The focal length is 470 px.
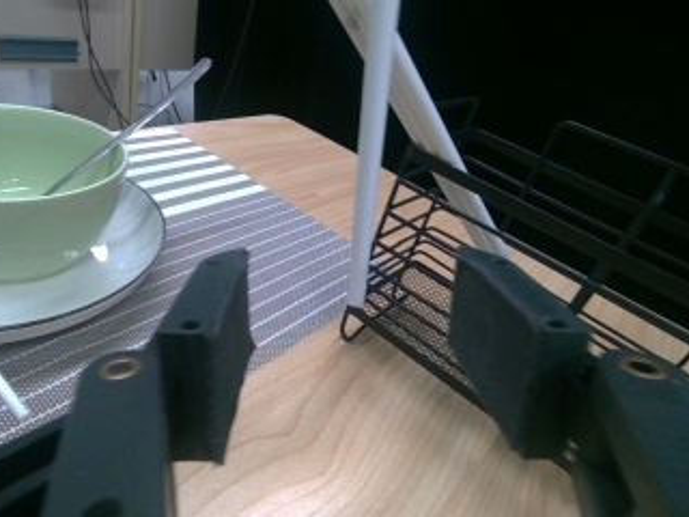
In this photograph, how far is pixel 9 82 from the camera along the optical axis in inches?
71.62

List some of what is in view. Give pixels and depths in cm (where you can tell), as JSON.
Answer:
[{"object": "metal spoon", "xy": [132, 123]}, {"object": "white plate", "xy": [104, 259], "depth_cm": 27.3}, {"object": "black wire basket", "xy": [547, 216]}]

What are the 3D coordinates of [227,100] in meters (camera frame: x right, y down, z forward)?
(-0.369, -0.496, 1.436)

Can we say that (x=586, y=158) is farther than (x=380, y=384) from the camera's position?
Yes

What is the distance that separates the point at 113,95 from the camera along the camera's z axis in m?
1.445

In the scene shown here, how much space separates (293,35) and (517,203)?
1.254 meters

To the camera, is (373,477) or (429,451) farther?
(429,451)

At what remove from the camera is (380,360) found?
287 mm

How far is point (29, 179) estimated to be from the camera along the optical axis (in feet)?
0.900

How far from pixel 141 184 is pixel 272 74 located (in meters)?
1.093

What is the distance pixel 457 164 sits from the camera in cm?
21.3

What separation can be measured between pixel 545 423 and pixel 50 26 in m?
1.535

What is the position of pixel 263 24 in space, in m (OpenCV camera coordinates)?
(-0.228, -0.657, 1.293)

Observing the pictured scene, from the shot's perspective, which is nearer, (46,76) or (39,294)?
(39,294)

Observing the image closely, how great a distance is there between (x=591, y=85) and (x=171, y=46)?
1.234 metres

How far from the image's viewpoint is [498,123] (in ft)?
2.993

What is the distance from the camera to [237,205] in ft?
1.277

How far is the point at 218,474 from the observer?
19.7cm
